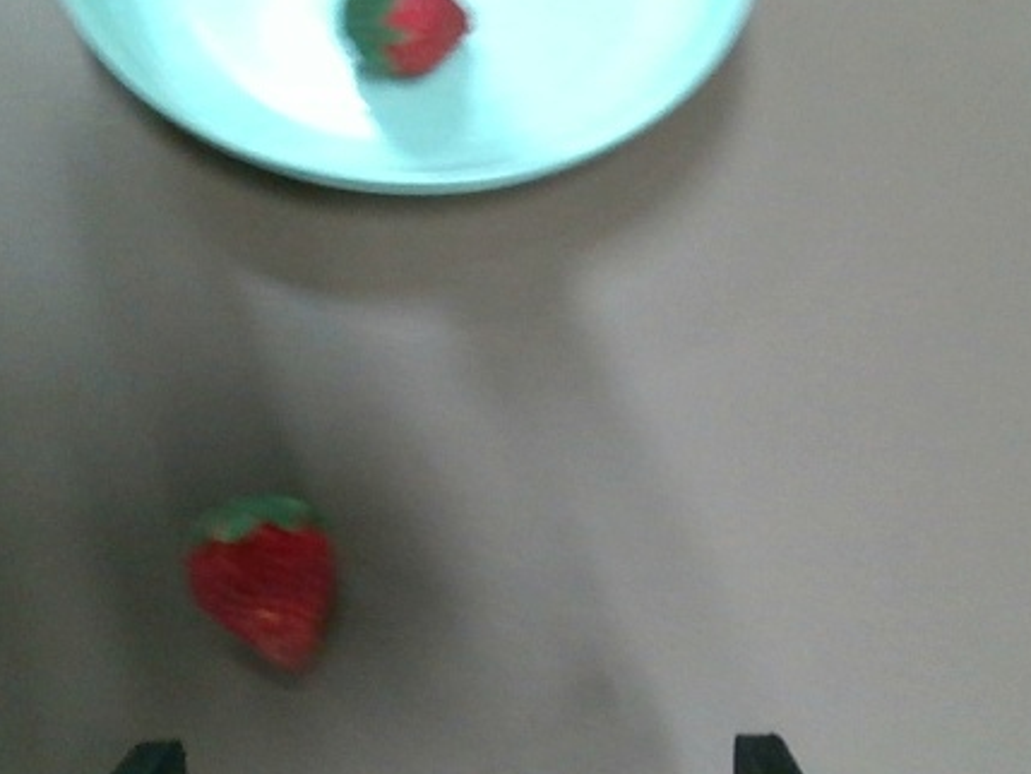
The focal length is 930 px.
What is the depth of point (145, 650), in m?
0.208
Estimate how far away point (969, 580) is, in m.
0.232
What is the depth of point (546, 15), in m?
0.273
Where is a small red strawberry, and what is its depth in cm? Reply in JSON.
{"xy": [260, 563], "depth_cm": 20.2}
